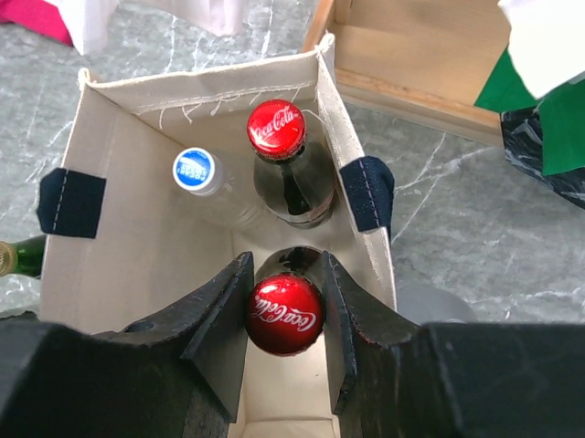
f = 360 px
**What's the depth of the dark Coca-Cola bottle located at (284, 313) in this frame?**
85 millimeters

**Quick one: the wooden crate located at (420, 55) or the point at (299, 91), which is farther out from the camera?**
the wooden crate located at (420, 55)

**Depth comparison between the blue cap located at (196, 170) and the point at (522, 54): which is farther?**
the blue cap located at (196, 170)

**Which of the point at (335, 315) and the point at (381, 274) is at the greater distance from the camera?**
the point at (381, 274)

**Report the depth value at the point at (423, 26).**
448 millimeters

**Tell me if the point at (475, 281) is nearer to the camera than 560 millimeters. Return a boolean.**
true

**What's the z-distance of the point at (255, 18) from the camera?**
471 millimeters

